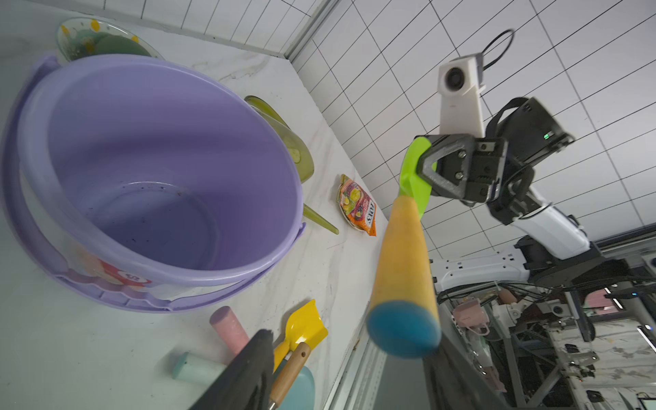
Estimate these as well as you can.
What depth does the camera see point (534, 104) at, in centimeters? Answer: 26.2 centimeters
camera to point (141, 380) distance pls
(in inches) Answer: 9.6 inches
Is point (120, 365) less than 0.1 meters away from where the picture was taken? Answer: No
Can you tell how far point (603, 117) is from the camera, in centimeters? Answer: 56.4 centimeters
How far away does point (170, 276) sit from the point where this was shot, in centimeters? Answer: 15.2 centimeters
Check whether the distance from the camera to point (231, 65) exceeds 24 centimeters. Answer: Yes
